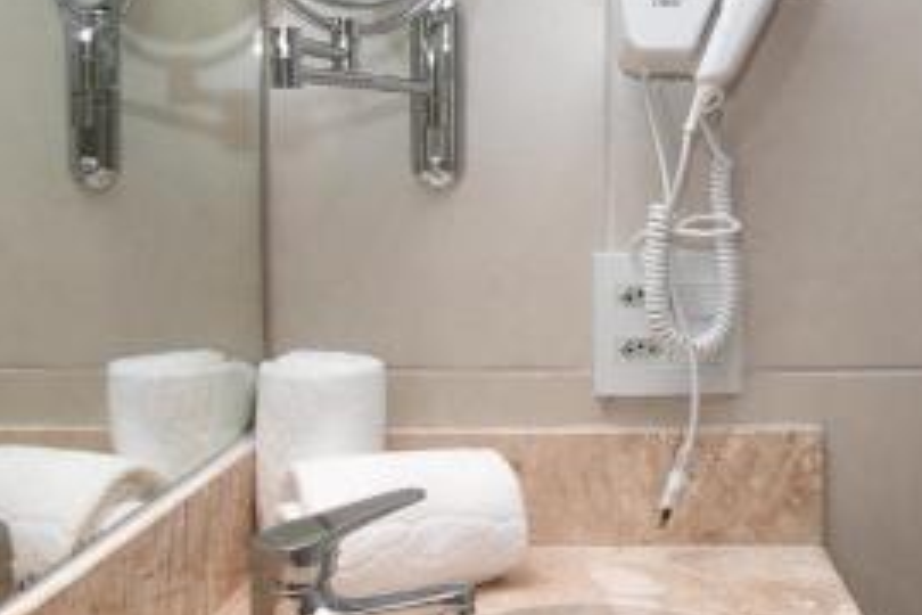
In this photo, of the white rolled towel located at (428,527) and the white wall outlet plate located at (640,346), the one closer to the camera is the white rolled towel.
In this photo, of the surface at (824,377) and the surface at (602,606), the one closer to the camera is the surface at (602,606).
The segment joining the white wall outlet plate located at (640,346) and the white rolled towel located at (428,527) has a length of 25.6 centimetres.
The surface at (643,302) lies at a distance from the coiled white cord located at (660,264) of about 5.5 centimetres.
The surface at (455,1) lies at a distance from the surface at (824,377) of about 45.5 centimetres.
